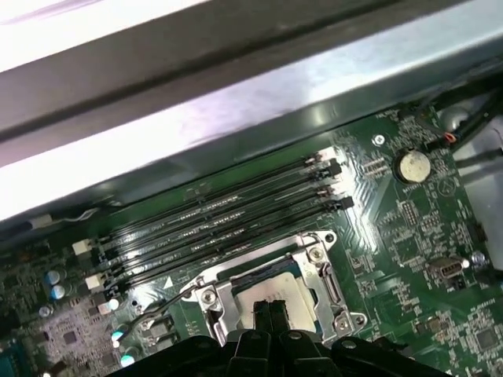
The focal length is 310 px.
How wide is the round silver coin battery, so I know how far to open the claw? 2.1cm
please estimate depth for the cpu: 18.4cm
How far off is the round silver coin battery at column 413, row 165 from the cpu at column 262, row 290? 12.1cm
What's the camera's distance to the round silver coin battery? 19.4cm
